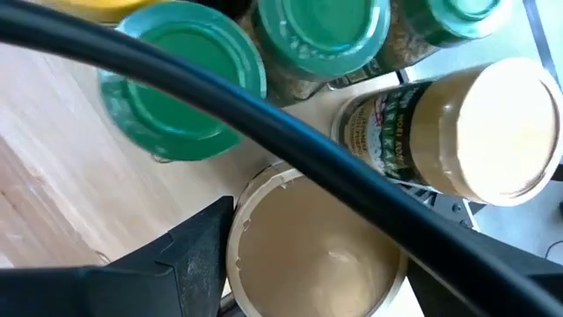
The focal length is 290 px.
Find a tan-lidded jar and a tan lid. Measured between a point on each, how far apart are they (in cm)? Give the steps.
Tan-lidded jar: at (458, 133), depth ≈ 10.7 cm
Tan lid: at (497, 122), depth ≈ 11.0 cm
Offset across the image ≈ 1.8 cm
Depth offset = 11.0 - 10.7 = 0.3 cm
Total distance = sqrt(offset across the image^2 + depth offset^2) = sqrt(1.8^2 + 0.3^2) = 1.8 cm
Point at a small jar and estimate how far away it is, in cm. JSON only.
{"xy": [435, 25], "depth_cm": 10.3}
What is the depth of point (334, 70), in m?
0.09
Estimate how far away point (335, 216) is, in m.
0.09
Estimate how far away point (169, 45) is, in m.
0.08
